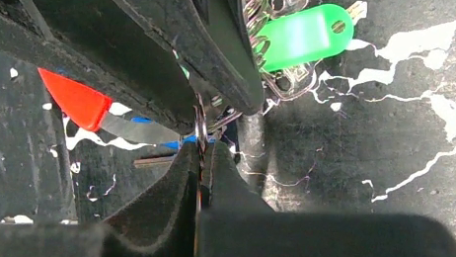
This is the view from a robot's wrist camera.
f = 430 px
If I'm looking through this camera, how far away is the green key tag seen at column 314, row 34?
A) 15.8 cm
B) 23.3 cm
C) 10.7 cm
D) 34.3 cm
A) 15.8 cm

